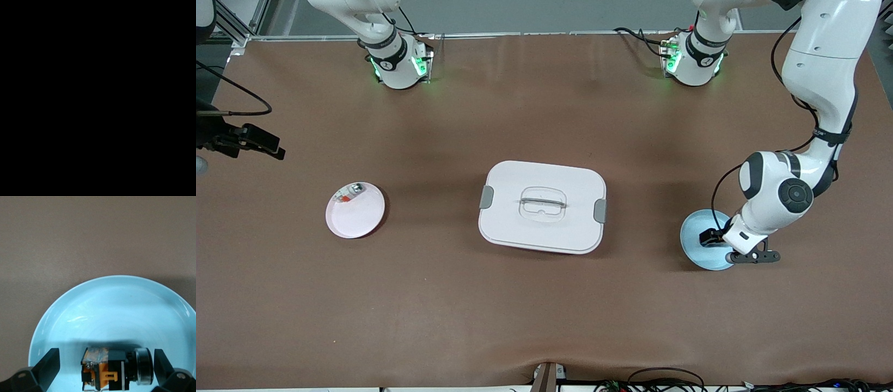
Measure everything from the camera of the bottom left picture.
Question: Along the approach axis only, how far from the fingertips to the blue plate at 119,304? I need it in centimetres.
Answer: 0.9 centimetres

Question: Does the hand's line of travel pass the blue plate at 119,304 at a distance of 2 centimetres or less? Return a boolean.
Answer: false

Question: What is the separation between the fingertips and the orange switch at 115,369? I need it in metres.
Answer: 0.023 metres

